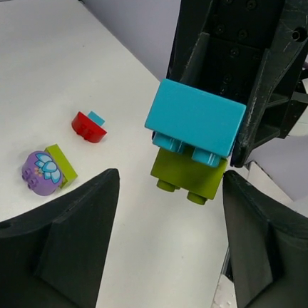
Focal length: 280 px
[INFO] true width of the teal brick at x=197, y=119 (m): 0.03
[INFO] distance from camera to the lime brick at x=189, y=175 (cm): 12
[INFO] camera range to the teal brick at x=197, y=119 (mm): 93
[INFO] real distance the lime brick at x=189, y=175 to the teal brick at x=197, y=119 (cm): 4
